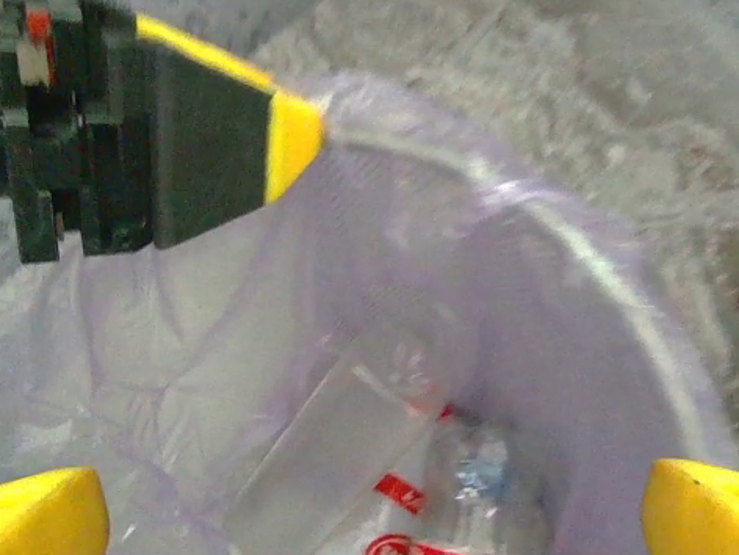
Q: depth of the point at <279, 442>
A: 36 centimetres.
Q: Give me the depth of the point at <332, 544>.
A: 37 centimetres.
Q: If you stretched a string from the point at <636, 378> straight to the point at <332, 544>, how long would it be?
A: 26 centimetres.
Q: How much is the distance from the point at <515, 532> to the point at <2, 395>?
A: 24 centimetres.
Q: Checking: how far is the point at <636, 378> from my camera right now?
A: 17 centimetres.
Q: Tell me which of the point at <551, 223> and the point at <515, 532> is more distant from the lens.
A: The point at <515, 532>.
